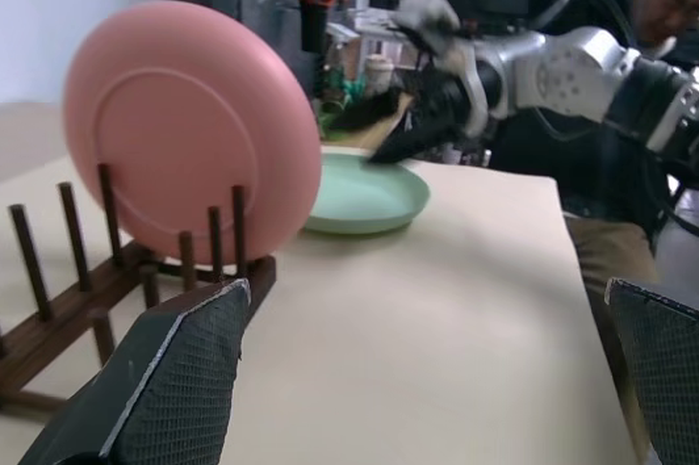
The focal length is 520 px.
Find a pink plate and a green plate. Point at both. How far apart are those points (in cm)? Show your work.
Pink plate: pixel (178, 99), depth ≈ 31.5 cm
Green plate: pixel (361, 200), depth ≈ 57.2 cm
Offset across the image ≈ 10.9 cm
Depth offset = 57.2 - 31.5 = 25.7 cm
Total distance = √(offset across the image² + depth offset²) = √(10.9² + 25.7²) = 27.9 cm
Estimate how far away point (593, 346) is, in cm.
37.4
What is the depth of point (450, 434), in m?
0.289
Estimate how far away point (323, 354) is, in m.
0.337
